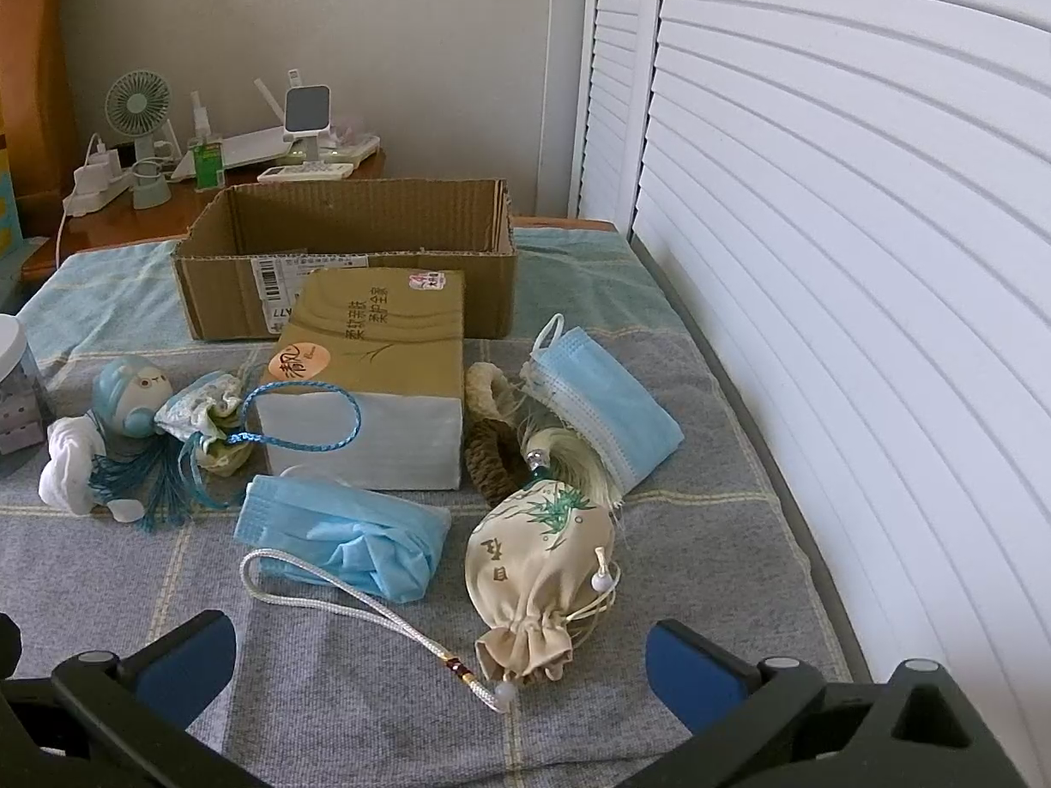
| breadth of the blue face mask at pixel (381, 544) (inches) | 1.5 |
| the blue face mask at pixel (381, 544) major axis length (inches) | 3.4 |
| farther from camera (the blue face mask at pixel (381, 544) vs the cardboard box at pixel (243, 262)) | cardboard box |
